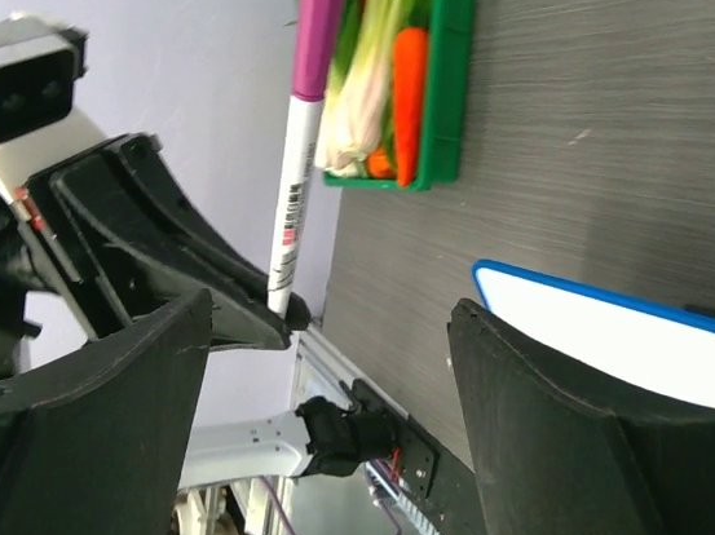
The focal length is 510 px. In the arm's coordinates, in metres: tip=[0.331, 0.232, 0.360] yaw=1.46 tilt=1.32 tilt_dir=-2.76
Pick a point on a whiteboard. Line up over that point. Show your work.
Whiteboard: pixel (676, 353)
Spot straight below the gripper: (691, 309)
Offset right in the picture: about -0.015 m
Offset up in the picture: about -0.022 m
Picture right, in the arm's axes = (cos(yaw), sin(yaw)) = (cos(1.46), sin(1.46)) = (0.111, 0.994)
Picture up, in the arm's axes = (-sin(yaw), cos(yaw)) = (-0.994, 0.111)
Move = offset right * picture right + offset up * picture up = -0.015 * (0.111, 0.994) + (-0.022) * (-0.994, 0.111) = (0.020, -0.017) m
New position = tip + move = (0.331, 0.232) + (0.020, -0.017) = (0.351, 0.215) m
Distance to move = sqrt(0.020^2 + (-0.017)^2) = 0.026 m
Already lined up (within 0.02 m)? 0.026 >= 0.02, so no
